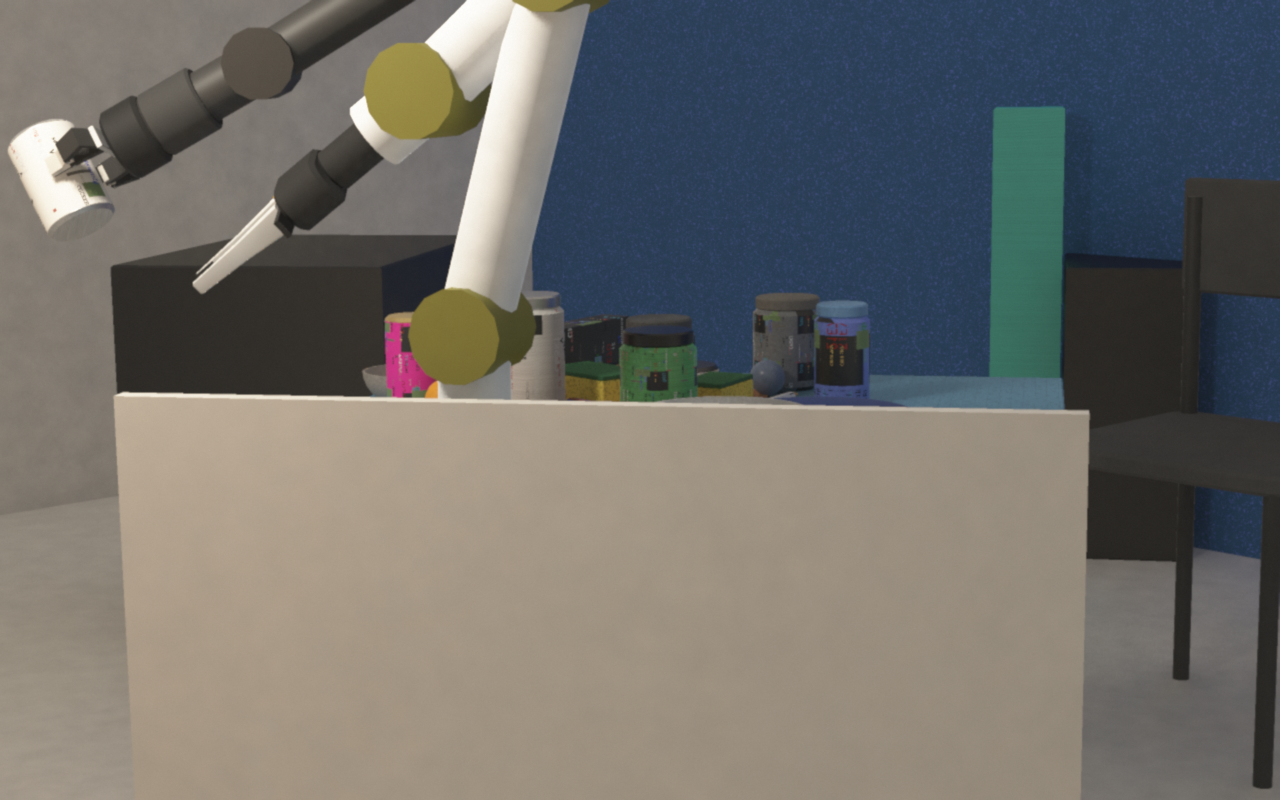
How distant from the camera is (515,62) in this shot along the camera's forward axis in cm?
190.8

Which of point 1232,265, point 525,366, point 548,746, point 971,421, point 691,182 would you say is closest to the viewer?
point 971,421

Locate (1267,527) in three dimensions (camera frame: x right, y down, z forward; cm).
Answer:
(89.1, 18.1, 297.2)

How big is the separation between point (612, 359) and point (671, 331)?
0.458 meters

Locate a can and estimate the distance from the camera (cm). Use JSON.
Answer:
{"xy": [65, 193], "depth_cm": 215.3}

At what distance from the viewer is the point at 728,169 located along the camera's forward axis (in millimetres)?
5414

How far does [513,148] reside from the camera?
6.306 ft

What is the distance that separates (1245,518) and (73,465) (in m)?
2.749

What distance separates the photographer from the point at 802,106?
204.74 inches

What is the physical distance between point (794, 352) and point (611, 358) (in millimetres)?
244

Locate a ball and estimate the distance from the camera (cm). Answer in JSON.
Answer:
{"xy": [767, 377], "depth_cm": 253.0}

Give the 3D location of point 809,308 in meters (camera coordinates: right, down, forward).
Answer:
(0.208, -0.112, 2.567)

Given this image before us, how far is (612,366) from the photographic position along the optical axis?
2529 mm

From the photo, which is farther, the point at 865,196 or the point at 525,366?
the point at 865,196

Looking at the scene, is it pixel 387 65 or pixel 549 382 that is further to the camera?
pixel 549 382

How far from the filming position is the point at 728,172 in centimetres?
541.5

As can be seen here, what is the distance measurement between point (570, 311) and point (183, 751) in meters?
4.039

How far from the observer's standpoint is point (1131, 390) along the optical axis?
4.351 meters

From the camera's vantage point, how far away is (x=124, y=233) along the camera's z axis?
5.134 meters
